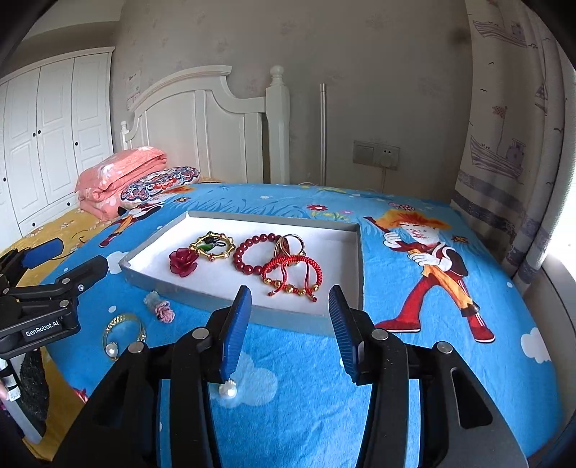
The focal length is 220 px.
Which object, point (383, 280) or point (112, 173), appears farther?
point (112, 173)

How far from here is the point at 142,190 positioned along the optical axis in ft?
2.330

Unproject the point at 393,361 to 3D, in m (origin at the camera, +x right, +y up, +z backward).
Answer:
(0.034, -0.041, -0.060)

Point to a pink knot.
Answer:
[160, 304]

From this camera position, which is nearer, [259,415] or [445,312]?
[259,415]

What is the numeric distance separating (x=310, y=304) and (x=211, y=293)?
10.9cm

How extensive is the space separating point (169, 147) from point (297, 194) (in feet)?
3.526

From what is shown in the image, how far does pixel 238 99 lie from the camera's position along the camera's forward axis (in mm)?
813

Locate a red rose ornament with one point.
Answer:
(183,263)

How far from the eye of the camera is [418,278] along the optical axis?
245 millimetres

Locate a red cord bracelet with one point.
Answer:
[293,274]

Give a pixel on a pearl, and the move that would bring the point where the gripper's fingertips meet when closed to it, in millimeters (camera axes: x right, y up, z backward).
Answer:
(122, 333), offset (-181, -65, -42)

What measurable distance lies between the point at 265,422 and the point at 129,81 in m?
2.193

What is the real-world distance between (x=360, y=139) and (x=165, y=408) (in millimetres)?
878

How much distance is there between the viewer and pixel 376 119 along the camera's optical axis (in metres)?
0.679

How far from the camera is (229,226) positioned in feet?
1.127

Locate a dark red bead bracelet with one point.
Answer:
[257,257]

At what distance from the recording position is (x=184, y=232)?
1.119 ft

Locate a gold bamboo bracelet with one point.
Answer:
(212,245)

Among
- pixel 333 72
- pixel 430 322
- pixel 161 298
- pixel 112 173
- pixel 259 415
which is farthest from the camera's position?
pixel 112 173

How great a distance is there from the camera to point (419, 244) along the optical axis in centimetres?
31.1

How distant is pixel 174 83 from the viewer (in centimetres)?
89.4

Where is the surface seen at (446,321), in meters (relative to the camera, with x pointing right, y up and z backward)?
(0.167, -0.089, -0.180)
